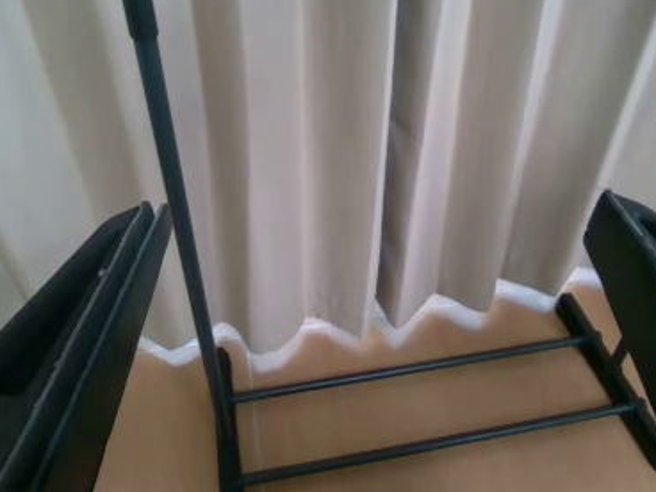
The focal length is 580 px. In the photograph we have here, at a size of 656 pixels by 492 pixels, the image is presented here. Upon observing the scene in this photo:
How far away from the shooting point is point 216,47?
78.7 cm

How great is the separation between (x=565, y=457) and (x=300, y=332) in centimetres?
57.1

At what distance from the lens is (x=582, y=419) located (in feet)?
3.574

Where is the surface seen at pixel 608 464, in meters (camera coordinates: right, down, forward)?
(0.503, 0.391, 1.032)

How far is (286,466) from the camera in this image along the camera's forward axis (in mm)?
1031

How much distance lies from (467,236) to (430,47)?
0.442 m

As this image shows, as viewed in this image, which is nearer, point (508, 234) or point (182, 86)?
point (182, 86)

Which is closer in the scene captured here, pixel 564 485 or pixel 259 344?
pixel 564 485

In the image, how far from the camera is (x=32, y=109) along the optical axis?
2.669 feet

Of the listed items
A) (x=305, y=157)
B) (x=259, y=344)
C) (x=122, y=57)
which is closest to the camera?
(x=122, y=57)

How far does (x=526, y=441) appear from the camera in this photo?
3.507ft

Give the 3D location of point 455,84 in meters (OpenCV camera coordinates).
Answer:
(0.204, -0.259, 0.924)

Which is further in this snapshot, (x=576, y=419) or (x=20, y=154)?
(x=576, y=419)

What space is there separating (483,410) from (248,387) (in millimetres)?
465

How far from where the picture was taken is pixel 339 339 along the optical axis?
1.257 metres

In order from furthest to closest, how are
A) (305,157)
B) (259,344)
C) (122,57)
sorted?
(259,344) > (305,157) > (122,57)

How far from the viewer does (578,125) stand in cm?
102.5

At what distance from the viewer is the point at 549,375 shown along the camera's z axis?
117.8 cm

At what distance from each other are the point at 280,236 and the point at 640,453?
2.512 ft

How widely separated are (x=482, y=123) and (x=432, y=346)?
0.499 metres

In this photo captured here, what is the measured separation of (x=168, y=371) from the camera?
1.201 m

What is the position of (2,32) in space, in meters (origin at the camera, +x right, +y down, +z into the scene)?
(-0.414, -0.272, 0.736)

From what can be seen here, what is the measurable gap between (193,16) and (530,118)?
57.0 cm
